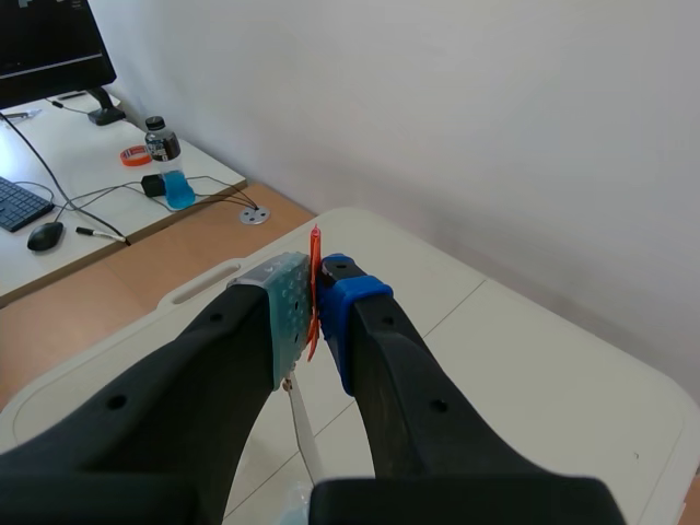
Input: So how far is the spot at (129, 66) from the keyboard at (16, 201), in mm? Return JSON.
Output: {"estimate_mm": 578}
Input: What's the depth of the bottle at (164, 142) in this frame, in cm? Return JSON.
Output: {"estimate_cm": 96.6}
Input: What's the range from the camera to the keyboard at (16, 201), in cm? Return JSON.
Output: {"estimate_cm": 108.4}
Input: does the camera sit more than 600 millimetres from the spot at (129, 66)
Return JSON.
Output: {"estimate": true}
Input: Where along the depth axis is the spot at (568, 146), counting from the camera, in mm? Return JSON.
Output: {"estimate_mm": 560}
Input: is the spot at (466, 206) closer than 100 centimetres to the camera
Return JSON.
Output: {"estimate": true}
